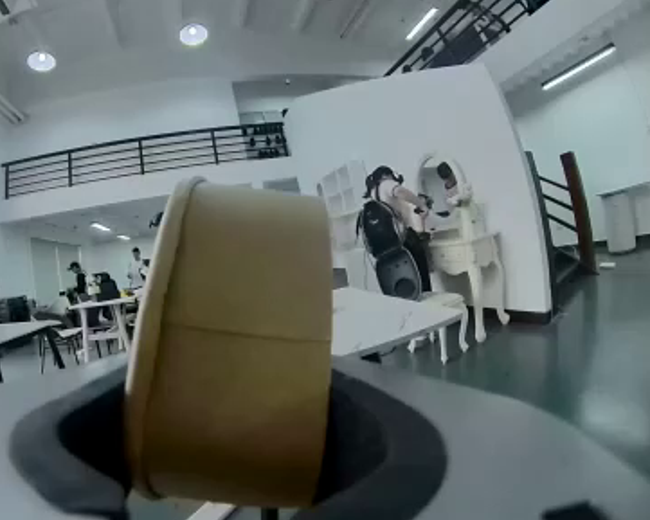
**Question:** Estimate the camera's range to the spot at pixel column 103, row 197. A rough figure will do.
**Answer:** Around 3.5 m

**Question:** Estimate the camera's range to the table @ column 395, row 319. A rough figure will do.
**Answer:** Around 0.7 m

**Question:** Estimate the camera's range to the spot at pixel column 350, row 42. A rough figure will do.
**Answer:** Around 5.8 m

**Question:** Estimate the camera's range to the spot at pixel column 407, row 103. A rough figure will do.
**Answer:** Around 2.5 m

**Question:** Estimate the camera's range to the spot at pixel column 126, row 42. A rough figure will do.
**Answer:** Around 3.4 m

